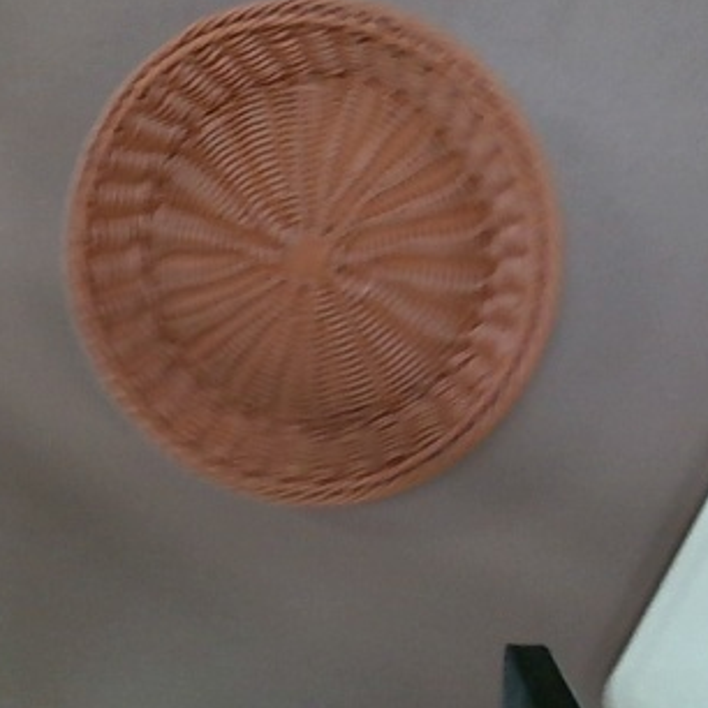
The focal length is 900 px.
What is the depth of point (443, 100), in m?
0.506
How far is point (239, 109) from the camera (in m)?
0.552
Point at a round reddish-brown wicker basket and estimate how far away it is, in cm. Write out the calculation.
Position in the image: (315, 234)
Edges: (91, 137), (536, 360)
Apparent span = sqrt((536 - 91)^2 + (360 - 137)^2) = 498 px
Real span: about 28.9 cm
Depth = focal length * real span / apparent span = 900 * 28.9 / 498 = 52.2 cm
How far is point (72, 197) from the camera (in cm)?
53.8
